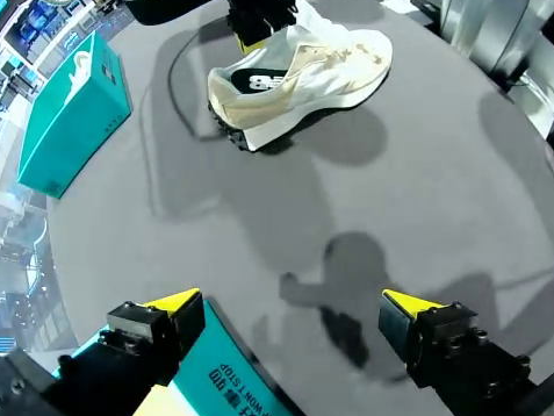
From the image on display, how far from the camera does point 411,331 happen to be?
0.231 feet

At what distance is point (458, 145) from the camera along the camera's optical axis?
273 millimetres

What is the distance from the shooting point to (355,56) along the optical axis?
0.275 meters

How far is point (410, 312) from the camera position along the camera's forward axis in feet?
0.251

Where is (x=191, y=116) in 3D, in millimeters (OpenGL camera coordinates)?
(-150, 154, -384)

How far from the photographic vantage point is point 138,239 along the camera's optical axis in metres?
0.344

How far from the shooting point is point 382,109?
313mm

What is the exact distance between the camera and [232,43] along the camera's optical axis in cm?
42.1

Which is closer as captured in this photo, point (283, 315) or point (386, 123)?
point (283, 315)

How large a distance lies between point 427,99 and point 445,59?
131 millimetres

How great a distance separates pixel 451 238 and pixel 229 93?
0.317m

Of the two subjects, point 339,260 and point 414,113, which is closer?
point 339,260

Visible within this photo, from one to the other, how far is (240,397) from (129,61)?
0.790 m

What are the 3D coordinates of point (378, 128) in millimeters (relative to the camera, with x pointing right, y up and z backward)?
(138, 111, -307)

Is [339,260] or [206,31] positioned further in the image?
[206,31]

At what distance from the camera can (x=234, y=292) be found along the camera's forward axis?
0.292 metres

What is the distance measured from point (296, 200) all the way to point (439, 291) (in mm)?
213

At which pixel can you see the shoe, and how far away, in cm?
(311, 74), 25.8 cm
